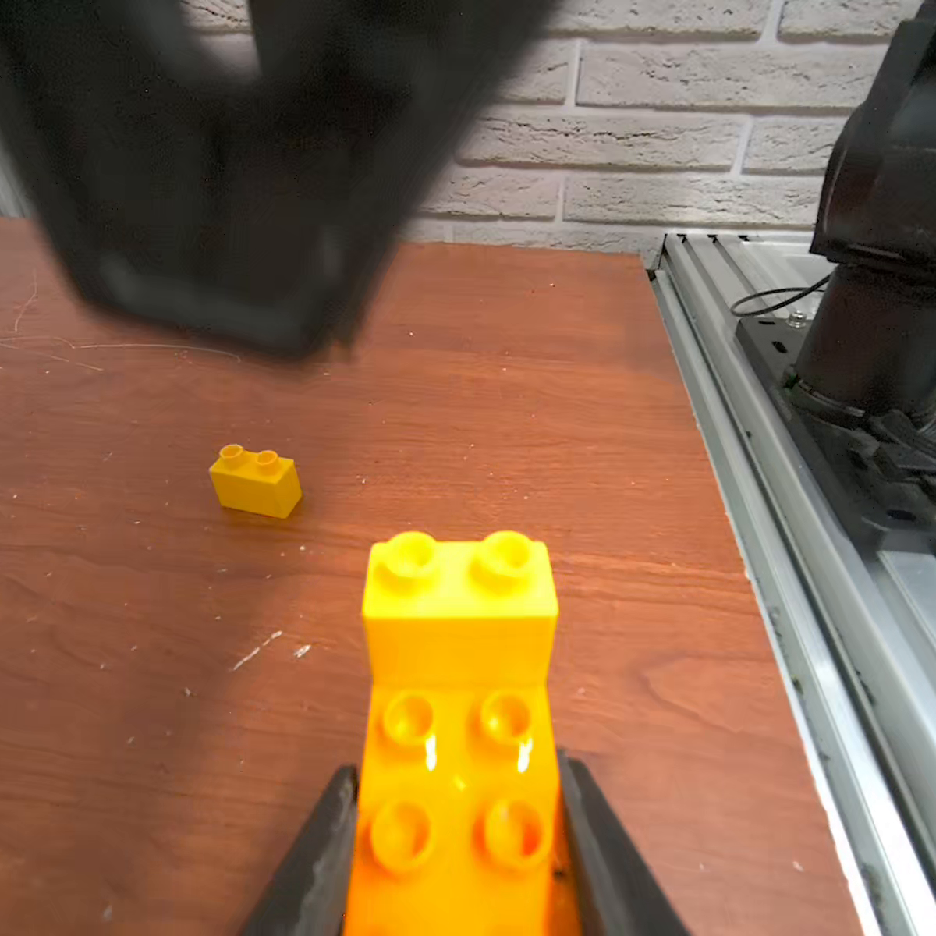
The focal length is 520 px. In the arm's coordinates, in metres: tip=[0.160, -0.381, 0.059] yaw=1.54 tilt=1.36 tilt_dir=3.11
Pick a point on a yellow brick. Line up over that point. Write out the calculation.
Yellow brick: pixel (459, 599)
Where the gripper would land: (463, 779)
Offset right in the picture ≈ 0.000 m
Offset up in the picture ≈ 0.011 m
Picture right, in the arm's axes = (cos(yaw), sin(yaw)) = (cos(1.54), sin(1.54)) = (0.031, 1.000)
Picture up, in the arm's axes = (-sin(yaw), cos(yaw)) = (-1.000, 0.031)
Move = offset right × picture right + offset up × picture up = 0.000 × (0.031, 1.000) + 0.011 × (-1.000, 0.031) = (-0.011, 0.000) m
Goal = tip + move = (0.160, -0.381) + (-0.011, 0.000) = (0.149, -0.381) m
Length of the move = √((-0.011)² + 0.000²) = 0.011 m
Lined up to begin with (within 0.02 m)? 0.011 < 0.02, so yes
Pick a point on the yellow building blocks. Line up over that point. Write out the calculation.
Yellow building blocks: pixel (456, 820)
Where the gripper would land: (463, 779)
Offset right in the picture ≈ -0.002 m
Offset up in the picture ≈ -0.011 m
Picture right, in the arm's axes = (cos(yaw), sin(yaw)) = (cos(1.54), sin(1.54)) = (0.031, 1.000)
Picture up, in the arm's axes = (-sin(yaw), cos(yaw)) = (-1.000, 0.031)
Move = offset right × picture right + offset up × picture up = -0.002 × (0.031, 1.000) + (-0.011) × (-1.000, 0.031) = (0.011, -0.002) m
Goal = tip + move = (0.160, -0.381) + (0.011, -0.002) = (0.171, -0.383) m
Length of the move = √(0.011² + (-0.002)²) = 0.011 m
Lined up to begin with (within 0.02 m)? 0.011 < 0.02, so yes
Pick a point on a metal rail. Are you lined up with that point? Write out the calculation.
Metal rail: pixel (862, 649)
Where the gripper would land: (463, 779)
Offset right in the picture ≈ 0.139 m
Offset up in the picture ≈ 0.065 m
Picture right, in the arm's axes = (cos(yaw), sin(yaw)) = (cos(1.54), sin(1.54)) = (0.031, 1.000)
Picture up, in the arm's axes = (-sin(yaw), cos(yaw)) = (-1.000, 0.031)
Move = offset right × picture right + offset up × picture up = 0.139 × (0.031, 1.000) + 0.065 × (-1.000, 0.031) = (-0.061, 0.141) m
Goal = tip + move = (0.160, -0.381) + (-0.061, 0.141) = (0.099, -0.240) m
Length of the move = √((-0.061)² + 0.141²) = 0.154 m
Lined up (within 0.02 m)? 0.154 ≥ 0.02, so no
